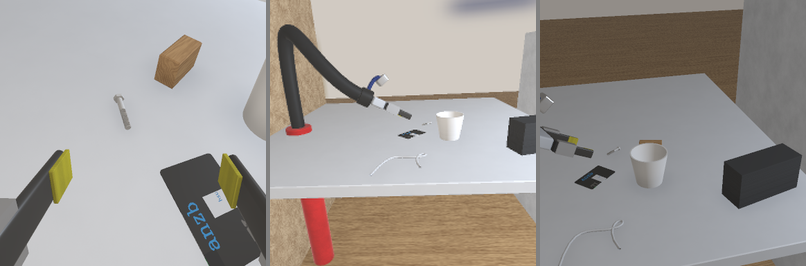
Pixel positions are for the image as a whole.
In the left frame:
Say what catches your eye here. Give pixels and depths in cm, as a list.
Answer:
- block [177, 61]: 22.9 cm
- bolt [122, 110]: 21.7 cm
- card [210, 212]: 17.0 cm

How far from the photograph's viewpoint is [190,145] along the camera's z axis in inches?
8.21

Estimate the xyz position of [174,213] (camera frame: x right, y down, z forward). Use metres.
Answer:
(0.032, 0.061, 0.168)

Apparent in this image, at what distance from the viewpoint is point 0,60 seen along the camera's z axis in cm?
25.3

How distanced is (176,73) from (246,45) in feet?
0.582

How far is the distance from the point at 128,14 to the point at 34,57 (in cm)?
16.8

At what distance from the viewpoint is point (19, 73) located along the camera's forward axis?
0.243 meters

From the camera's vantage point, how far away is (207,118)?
0.762 feet

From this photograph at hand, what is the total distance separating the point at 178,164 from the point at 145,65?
5.53 inches

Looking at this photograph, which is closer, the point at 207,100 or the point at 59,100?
the point at 59,100

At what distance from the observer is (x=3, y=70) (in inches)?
9.61

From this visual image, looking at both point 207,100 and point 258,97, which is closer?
point 258,97

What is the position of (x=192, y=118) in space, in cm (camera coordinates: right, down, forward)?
(6.2, -1.5, 23.0)

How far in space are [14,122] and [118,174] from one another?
0.104 metres

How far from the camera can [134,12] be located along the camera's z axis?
0.358 m

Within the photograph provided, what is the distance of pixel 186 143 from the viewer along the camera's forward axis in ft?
0.688

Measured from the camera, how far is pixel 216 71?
28.6 centimetres
